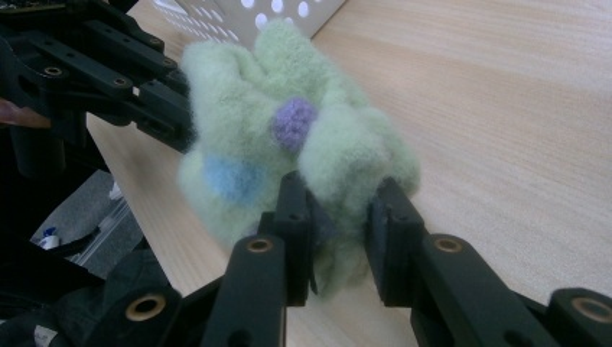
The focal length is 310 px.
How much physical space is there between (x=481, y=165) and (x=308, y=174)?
0.09 meters

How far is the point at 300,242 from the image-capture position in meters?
0.07

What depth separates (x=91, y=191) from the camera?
148.9 centimetres

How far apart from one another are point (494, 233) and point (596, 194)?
35 mm

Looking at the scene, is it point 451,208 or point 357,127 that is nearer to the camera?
point 357,127

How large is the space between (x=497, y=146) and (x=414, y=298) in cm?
9.1

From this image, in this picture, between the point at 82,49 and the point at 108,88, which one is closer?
the point at 108,88

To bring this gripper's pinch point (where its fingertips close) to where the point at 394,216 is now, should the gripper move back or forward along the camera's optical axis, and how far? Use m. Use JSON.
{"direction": "back", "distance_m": 0.038}

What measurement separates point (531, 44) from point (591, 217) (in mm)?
87

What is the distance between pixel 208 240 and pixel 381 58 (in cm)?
14.8

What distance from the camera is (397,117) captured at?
16.2 cm

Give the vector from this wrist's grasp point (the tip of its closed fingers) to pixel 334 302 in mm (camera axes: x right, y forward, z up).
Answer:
(3, 19, -48)

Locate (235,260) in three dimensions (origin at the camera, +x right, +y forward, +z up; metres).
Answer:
(-0.014, 0.064, -0.018)

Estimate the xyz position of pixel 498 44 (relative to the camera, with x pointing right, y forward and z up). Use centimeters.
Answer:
(9.7, 15.6, 6.5)

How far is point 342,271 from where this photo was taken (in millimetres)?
94

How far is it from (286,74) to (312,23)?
0.432 feet

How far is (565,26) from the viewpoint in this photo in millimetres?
144

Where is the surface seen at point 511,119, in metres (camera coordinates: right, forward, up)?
(0.089, 0.135, 0.023)

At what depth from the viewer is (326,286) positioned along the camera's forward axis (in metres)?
0.10

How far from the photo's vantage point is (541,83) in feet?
0.45

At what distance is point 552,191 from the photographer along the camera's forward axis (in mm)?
115

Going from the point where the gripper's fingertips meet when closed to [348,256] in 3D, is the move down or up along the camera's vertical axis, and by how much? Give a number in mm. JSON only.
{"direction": "down", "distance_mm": 18}

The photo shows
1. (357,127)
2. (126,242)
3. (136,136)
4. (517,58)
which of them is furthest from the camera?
(126,242)

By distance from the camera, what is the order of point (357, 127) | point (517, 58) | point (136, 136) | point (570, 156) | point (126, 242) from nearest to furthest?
1. point (357, 127)
2. point (570, 156)
3. point (517, 58)
4. point (136, 136)
5. point (126, 242)

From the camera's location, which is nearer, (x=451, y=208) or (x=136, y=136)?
(x=451, y=208)

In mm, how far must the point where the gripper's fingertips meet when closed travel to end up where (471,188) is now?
62

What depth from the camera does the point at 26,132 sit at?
0.19m
